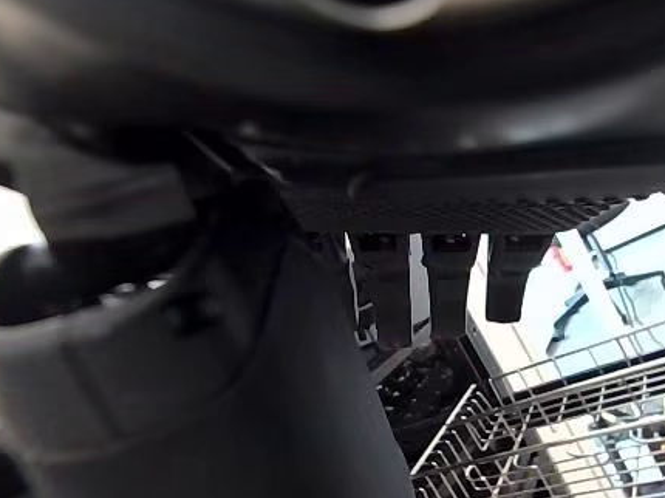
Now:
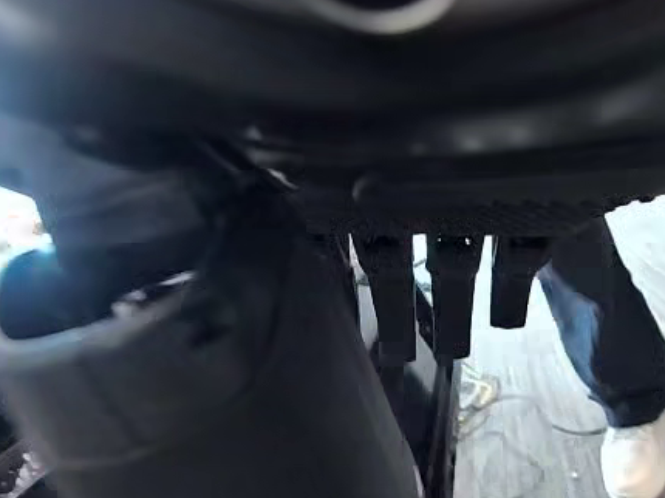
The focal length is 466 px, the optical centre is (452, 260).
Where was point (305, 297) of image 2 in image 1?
on the gripper
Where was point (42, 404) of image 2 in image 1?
on the gripper
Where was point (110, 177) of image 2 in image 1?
moved
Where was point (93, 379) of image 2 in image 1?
on the gripper
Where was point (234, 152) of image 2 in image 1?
on the gripper
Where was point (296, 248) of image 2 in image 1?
on the gripper
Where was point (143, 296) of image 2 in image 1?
on the gripper
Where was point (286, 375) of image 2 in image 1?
on the gripper
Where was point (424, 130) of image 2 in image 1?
on the gripper
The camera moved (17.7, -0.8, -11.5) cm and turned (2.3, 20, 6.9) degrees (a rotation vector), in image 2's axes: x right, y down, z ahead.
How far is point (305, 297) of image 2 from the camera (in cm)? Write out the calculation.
In image 1: it moves with the camera, so can't triangulate
Estimated depth ≈ 6.1 cm
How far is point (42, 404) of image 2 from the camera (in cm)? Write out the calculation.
In image 1: it moves with the camera, so can't triangulate
Estimated depth ≈ 5.2 cm
